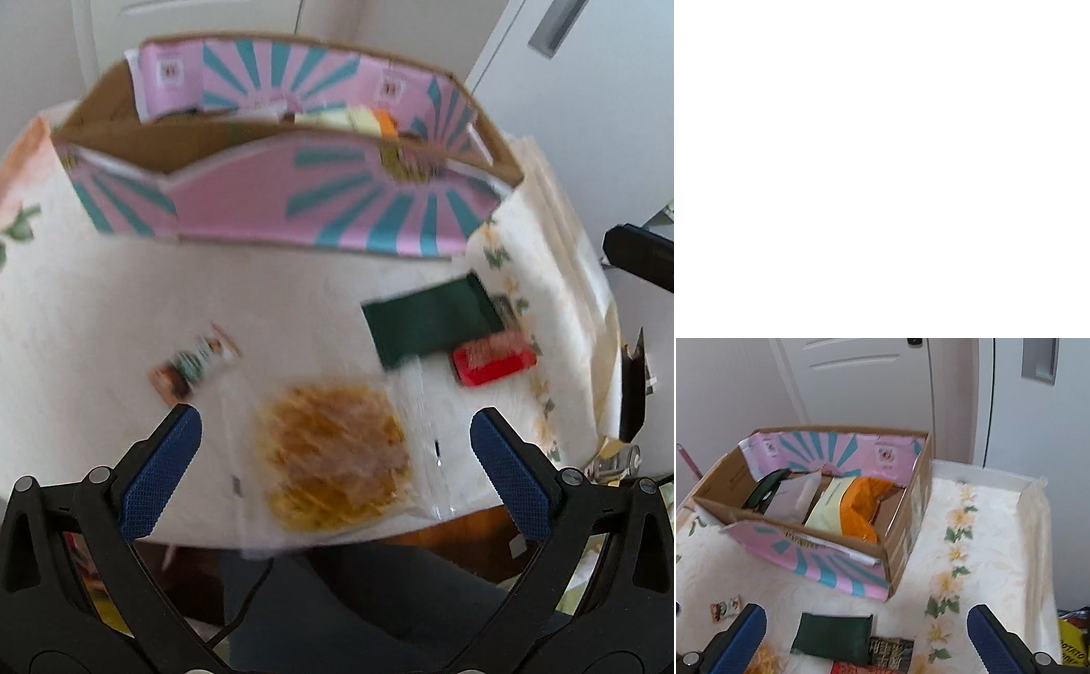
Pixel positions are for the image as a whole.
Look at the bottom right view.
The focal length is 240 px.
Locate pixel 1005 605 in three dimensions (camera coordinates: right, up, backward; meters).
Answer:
(0.137, -0.103, -0.222)

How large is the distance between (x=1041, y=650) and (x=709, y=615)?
0.412 m

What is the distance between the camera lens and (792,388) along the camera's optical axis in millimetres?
1207

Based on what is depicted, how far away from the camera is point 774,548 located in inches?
10.53

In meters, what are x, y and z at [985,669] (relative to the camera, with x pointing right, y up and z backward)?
(0.105, -0.155, -0.179)

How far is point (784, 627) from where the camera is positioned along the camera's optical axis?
235 mm

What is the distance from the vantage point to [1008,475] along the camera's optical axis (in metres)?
0.307

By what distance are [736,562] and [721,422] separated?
0.897 meters

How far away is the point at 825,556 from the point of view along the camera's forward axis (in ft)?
0.724

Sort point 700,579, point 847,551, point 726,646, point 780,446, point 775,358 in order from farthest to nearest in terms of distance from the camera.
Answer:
point 775,358
point 780,446
point 700,579
point 847,551
point 726,646

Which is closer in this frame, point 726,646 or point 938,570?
point 726,646

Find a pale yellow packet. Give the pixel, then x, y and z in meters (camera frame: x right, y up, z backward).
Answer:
[830,503], at (-0.062, 0.004, -0.278)

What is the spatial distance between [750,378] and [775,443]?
92.1 centimetres

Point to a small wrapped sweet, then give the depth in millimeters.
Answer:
(726, 607), 252 millimeters

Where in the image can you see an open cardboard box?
[904, 554]

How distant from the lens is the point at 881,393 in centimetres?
112.0

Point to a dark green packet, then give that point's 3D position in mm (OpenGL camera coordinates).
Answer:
(831, 640), at (-50, -132, -206)

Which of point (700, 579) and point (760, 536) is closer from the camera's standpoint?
point (760, 536)

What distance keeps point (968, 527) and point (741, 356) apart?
1242 millimetres

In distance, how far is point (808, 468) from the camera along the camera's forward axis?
15.70 inches

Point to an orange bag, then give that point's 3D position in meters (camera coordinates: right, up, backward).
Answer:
[864,503], at (-0.021, 0.003, -0.286)

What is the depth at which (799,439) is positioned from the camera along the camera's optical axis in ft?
1.170
